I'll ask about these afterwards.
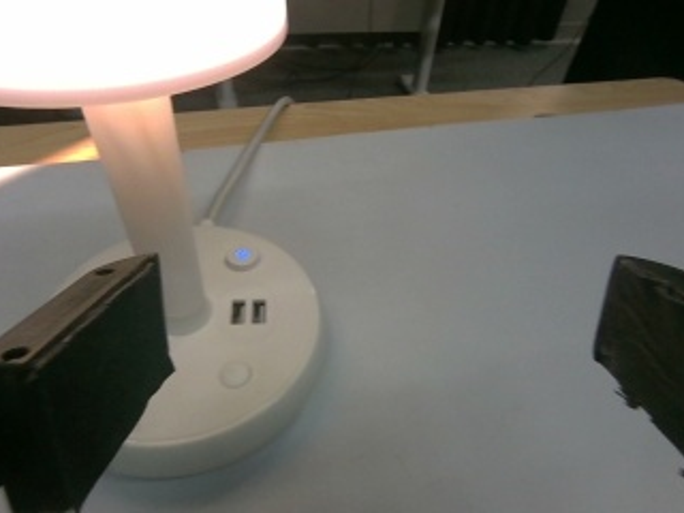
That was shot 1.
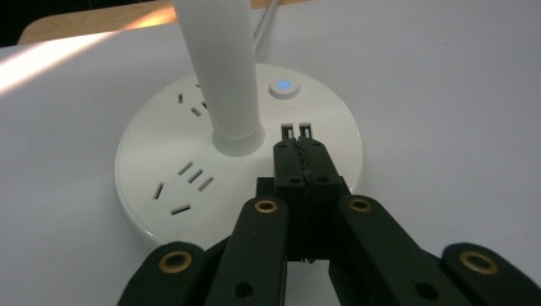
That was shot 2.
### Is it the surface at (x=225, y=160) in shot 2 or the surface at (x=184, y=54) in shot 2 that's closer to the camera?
the surface at (x=225, y=160) in shot 2

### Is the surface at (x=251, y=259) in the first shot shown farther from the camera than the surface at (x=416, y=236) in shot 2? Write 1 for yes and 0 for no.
1

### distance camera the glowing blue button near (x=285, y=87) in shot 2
0.148 metres

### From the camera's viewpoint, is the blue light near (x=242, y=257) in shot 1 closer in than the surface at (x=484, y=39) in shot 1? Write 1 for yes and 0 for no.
1

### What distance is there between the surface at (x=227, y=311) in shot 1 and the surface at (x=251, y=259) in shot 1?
0.030 metres

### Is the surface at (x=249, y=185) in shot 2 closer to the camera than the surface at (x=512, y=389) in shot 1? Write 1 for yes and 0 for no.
1

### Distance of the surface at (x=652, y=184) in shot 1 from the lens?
0.347 metres

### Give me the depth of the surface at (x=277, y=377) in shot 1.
0.176 metres

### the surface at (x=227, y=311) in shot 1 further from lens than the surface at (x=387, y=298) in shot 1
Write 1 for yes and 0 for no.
0

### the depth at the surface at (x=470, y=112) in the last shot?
0.176 metres

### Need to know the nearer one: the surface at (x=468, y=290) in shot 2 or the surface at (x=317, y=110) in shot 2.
the surface at (x=468, y=290) in shot 2

